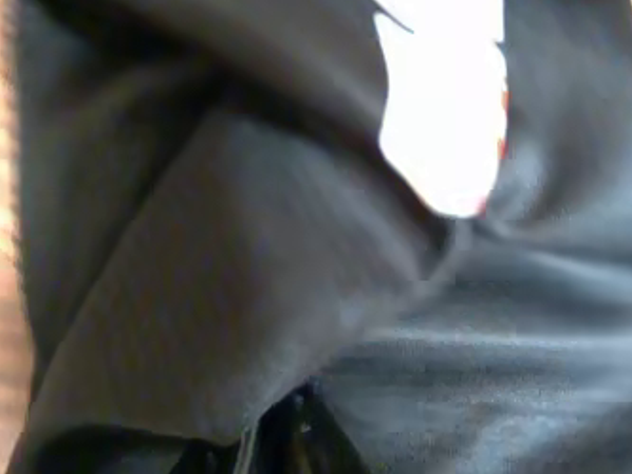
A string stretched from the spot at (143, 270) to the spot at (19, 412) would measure 3.0 cm.
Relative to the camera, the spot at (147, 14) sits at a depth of 9.1 cm.
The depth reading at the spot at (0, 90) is 9.0 cm.
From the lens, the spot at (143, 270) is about 9.6 cm away.
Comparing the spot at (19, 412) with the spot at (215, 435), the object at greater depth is the spot at (19, 412).
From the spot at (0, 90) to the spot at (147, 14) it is 2.5 cm.
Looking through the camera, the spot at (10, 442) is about 9.7 cm away.
